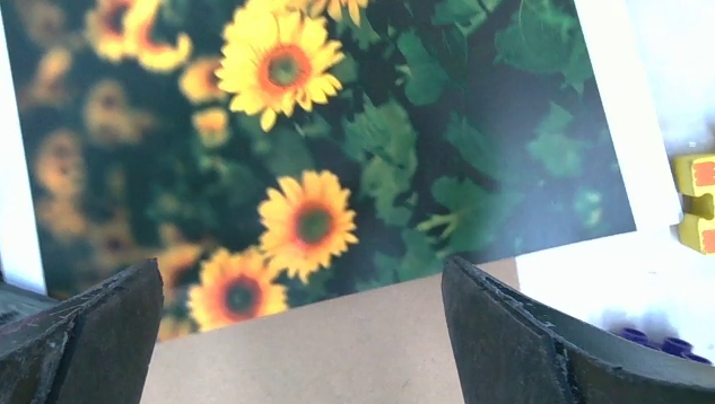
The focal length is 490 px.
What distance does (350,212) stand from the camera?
0.232m

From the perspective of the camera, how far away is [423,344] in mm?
234

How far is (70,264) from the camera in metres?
0.233

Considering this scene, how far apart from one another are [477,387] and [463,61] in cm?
14.3

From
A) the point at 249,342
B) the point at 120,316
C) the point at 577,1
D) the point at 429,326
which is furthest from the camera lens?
the point at 249,342

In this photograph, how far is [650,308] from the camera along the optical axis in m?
0.213

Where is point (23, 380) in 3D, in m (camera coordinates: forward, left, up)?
(0.071, 0.052, -0.028)

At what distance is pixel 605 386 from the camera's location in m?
0.071

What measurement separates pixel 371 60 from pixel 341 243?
0.282 feet

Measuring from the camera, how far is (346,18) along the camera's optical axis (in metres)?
0.223

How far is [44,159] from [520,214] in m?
0.233

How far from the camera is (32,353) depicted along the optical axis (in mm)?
74

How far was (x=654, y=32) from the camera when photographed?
0.661 feet

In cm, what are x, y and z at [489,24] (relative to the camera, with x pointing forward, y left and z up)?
(21.2, -5.6, 7.6)

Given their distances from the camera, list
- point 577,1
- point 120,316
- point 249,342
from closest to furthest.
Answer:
point 120,316, point 577,1, point 249,342

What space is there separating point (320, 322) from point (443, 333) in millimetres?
59

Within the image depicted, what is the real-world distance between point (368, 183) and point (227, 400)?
0.142 m

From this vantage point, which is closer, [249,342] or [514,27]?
[514,27]

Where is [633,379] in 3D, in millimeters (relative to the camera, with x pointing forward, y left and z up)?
(66, -36, -23)

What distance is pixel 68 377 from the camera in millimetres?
85

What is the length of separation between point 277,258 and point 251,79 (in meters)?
0.089

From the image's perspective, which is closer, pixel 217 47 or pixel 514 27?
pixel 514 27

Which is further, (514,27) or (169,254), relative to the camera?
(169,254)
